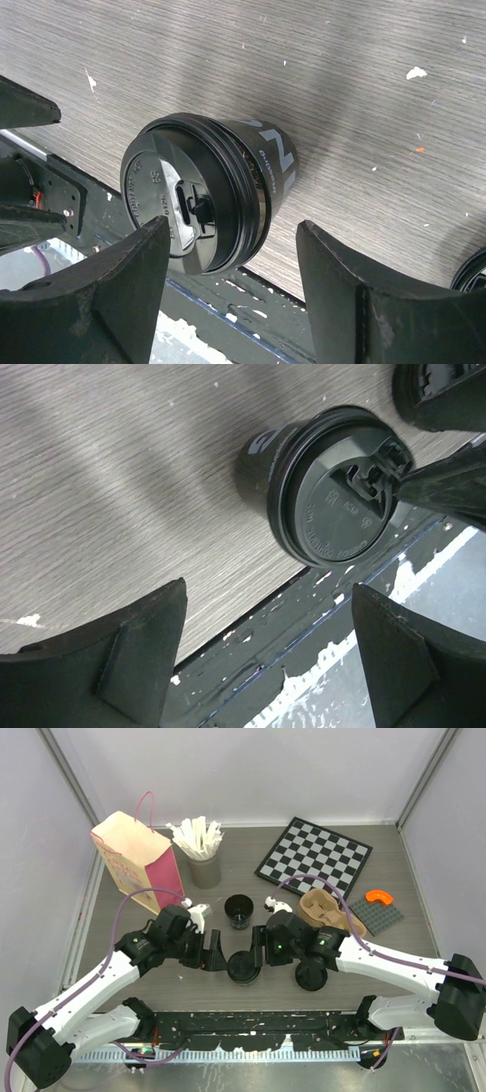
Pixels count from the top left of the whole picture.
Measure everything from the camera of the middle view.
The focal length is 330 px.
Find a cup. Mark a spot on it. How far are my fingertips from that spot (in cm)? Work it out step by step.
Where the fingertips would meet: pixel (268, 586), depth ≈ 14.9 cm
Cup: pixel (331, 492), depth ≈ 17.0 cm
Ahead = object depth − fingertip depth = 17.0 − 14.9 = 2.1 cm
Right of the fingertips ≈ 3.3 cm
Down from the fingertips ≈ -4.6 cm
Total distance = √(ahead² + right² + down²) = √(2.1² + 3.3² + (-4.6)²) = 6.0 cm
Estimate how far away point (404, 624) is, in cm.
9.2
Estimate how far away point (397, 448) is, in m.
0.177
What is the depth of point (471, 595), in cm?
49.7
